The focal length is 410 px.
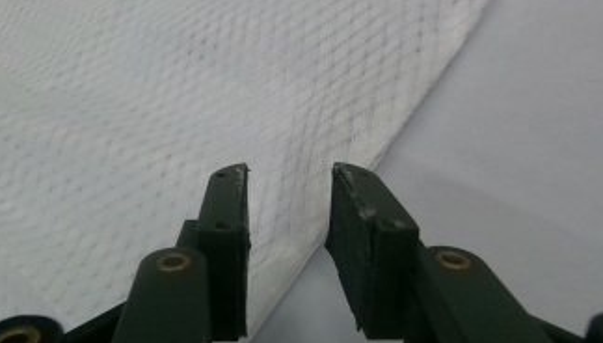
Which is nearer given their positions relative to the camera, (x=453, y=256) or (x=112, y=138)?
(x=453, y=256)

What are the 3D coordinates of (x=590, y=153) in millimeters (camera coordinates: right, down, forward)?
(88, -5, 132)

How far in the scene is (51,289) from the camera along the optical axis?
0.126m

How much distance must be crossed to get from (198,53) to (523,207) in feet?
0.455

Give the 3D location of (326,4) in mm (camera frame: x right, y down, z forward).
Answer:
(10, -71, 177)

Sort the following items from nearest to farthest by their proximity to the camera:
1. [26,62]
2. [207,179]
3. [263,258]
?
[263,258] → [207,179] → [26,62]

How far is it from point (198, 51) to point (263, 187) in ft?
0.262

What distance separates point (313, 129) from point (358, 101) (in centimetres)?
2.0

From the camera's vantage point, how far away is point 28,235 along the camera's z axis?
14.7 cm

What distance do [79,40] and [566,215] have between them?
0.707 feet

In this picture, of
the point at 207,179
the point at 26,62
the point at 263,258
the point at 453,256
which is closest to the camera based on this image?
the point at 453,256

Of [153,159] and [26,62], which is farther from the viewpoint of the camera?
[26,62]

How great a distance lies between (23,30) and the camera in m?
0.205

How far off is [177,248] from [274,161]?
0.246 ft

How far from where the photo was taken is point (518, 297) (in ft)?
0.385

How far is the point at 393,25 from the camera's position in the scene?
0.165m

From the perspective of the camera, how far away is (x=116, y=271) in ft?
0.414

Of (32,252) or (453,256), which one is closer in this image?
(453,256)

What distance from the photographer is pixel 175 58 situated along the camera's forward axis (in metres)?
0.178

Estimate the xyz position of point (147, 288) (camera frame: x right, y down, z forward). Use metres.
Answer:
(-0.025, 0.019, 0.062)

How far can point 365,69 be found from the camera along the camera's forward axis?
0.519 feet

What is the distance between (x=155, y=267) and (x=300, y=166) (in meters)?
0.073

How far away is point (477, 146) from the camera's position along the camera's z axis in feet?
0.455
